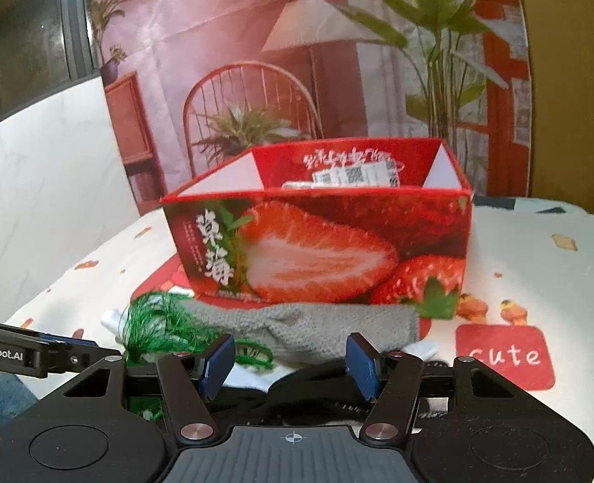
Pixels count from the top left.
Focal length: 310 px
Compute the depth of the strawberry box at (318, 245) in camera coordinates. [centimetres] About 28.6 centimetres.
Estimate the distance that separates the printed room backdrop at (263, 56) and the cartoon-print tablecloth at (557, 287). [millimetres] Roughly 765 millimetres.
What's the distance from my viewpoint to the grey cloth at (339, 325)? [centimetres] The depth is 25.9 centimetres.
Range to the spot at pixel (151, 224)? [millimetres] It's roughly 623 millimetres from the lens.
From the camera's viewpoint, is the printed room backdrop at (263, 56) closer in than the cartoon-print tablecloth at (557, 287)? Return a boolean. False
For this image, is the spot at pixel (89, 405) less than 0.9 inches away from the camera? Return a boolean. False
